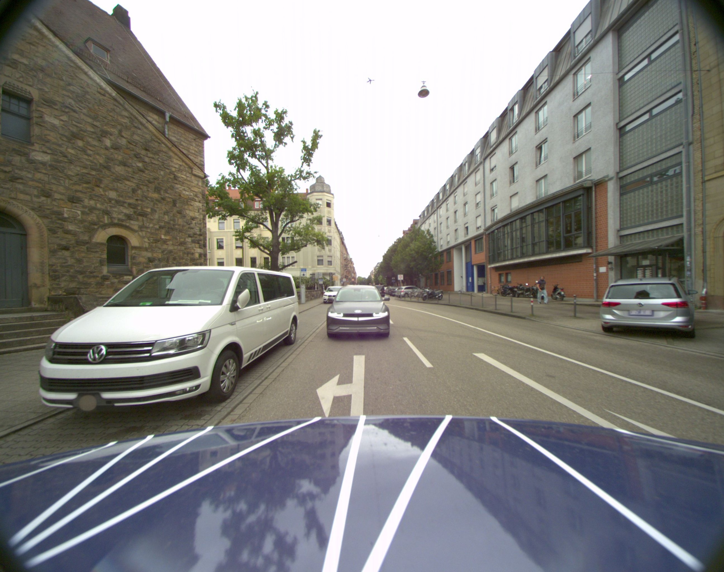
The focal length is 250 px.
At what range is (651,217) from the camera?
12.8 metres

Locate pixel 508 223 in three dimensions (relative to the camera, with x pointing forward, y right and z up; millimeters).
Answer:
(22729, 12956, 5876)

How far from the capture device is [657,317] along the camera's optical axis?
6.69 metres

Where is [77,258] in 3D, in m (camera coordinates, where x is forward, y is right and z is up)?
(8.19, -9.22, 0.97)

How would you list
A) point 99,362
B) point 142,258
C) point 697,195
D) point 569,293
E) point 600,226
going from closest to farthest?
1. point 99,362
2. point 142,258
3. point 697,195
4. point 600,226
5. point 569,293

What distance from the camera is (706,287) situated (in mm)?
10530

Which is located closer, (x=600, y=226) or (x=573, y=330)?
(x=573, y=330)

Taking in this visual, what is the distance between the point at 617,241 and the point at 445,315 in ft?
34.3

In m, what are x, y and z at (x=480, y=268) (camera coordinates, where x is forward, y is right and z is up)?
(33.81, 15.54, 2.67)

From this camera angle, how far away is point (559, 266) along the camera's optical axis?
18.5 m

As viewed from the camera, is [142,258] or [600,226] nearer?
[142,258]

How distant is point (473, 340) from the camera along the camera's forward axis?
25.3 ft

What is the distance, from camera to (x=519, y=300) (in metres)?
20.0

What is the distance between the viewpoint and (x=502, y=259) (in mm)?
24404

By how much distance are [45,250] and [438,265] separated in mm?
41969

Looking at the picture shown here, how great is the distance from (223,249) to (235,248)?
7.14 feet

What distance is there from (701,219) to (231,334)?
1790 cm

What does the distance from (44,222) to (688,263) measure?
23817 millimetres

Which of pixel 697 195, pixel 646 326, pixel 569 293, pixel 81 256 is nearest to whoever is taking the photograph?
pixel 646 326

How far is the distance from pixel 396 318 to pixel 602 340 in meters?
7.72

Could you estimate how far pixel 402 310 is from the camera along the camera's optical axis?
17.0 meters

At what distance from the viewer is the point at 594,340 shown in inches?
301
